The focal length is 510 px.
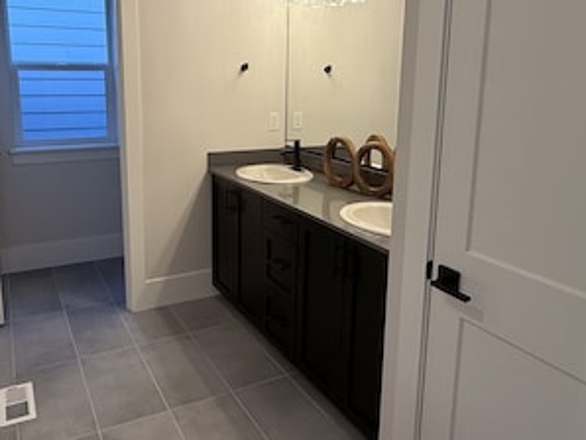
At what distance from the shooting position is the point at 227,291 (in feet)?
10.6

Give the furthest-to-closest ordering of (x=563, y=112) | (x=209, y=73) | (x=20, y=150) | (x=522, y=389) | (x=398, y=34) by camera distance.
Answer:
(x=20, y=150) > (x=209, y=73) > (x=398, y=34) > (x=522, y=389) > (x=563, y=112)

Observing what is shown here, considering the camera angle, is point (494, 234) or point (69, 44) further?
point (69, 44)

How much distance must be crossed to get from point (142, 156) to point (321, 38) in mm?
1257

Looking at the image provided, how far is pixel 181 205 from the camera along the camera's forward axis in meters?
3.17

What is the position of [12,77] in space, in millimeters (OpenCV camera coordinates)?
(-2023, -1038, 3475)

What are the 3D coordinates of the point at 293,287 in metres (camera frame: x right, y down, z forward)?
(-0.01, 0.30, 2.49)

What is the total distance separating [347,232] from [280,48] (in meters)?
1.68

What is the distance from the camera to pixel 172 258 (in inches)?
127

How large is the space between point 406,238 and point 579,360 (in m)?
0.53

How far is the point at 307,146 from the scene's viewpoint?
3.24m

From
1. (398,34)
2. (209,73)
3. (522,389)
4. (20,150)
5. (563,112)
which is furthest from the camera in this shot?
(20,150)

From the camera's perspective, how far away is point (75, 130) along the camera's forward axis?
3849 mm

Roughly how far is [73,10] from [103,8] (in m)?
0.22

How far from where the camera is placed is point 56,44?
11.8 feet

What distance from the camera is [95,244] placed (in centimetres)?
399

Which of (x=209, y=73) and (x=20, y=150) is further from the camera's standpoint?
(x=20, y=150)

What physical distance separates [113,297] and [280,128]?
1563 mm

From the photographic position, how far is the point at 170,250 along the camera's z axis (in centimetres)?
321

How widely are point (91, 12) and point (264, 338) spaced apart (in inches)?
108

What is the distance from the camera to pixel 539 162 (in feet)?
3.79

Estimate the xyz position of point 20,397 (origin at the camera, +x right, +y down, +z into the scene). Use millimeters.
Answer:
(-1240, 786, 2329)
